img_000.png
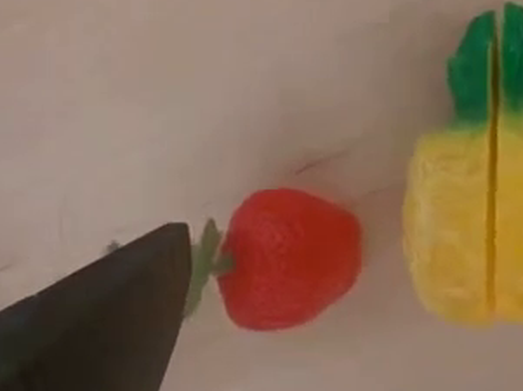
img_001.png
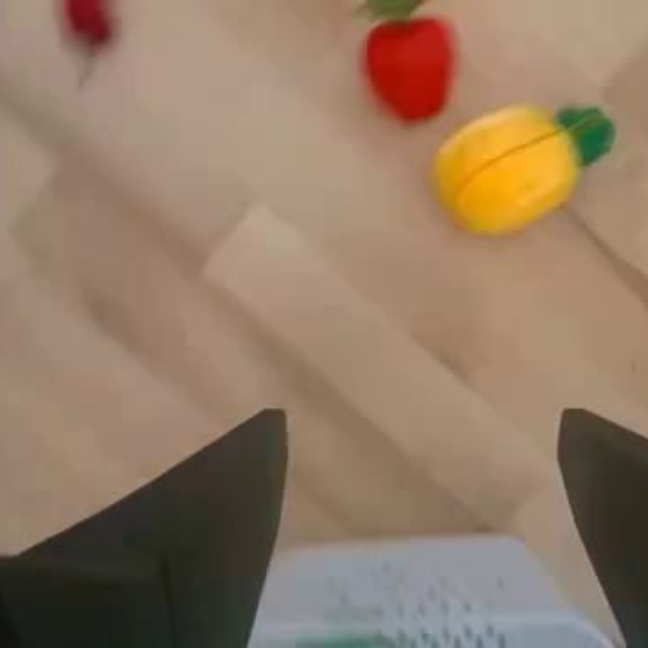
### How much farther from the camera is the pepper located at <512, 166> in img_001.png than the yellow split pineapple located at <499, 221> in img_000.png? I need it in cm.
9.8 centimeters

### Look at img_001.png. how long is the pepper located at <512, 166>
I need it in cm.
About 8.2 centimeters

